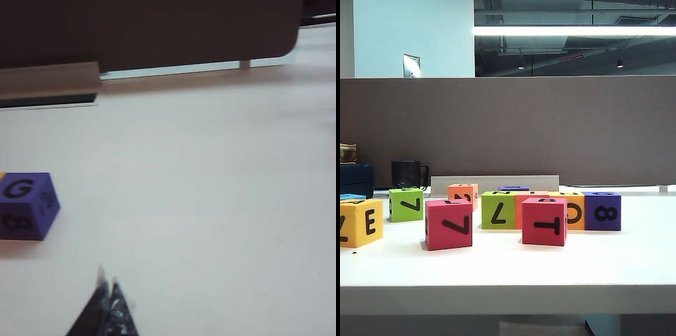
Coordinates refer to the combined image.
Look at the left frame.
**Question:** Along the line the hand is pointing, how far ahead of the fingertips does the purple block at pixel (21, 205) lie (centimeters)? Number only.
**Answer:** 17.7

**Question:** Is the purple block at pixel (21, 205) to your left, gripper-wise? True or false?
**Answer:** True.

